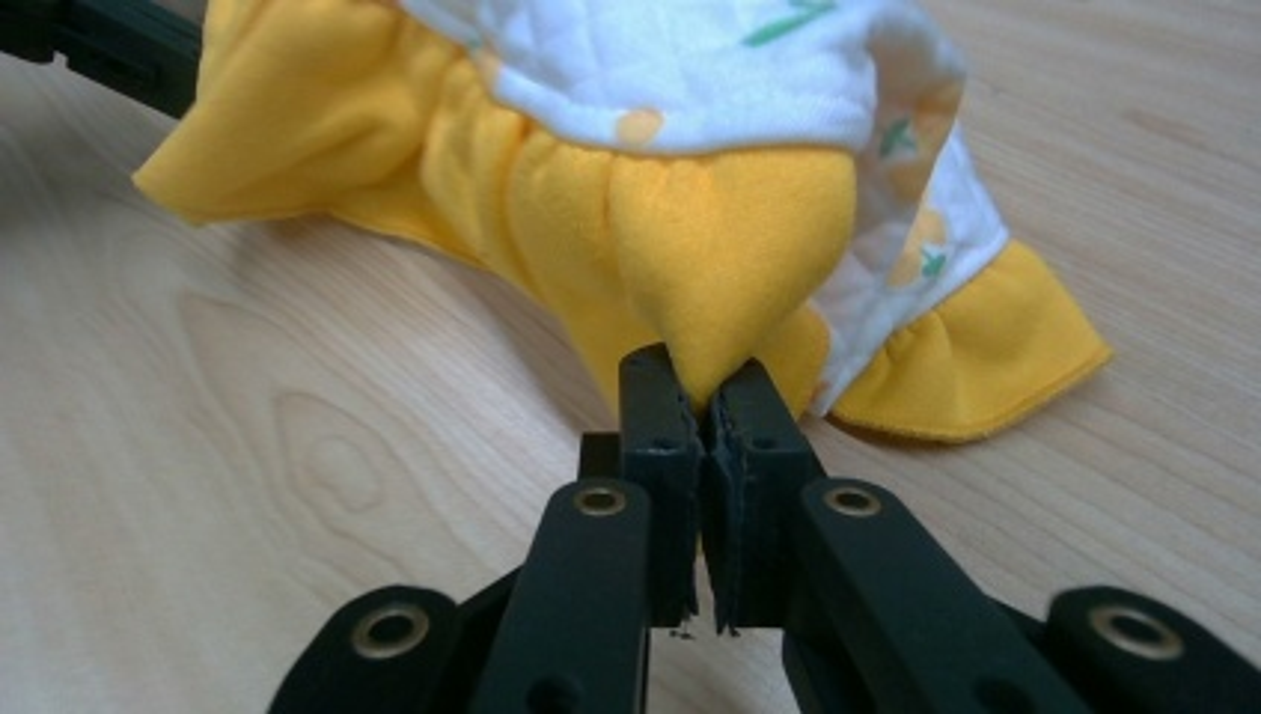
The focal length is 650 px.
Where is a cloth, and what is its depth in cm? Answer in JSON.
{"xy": [733, 209], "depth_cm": 8.6}
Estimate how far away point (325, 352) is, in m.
0.172
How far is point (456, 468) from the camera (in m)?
0.148
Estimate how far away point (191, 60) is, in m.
0.184
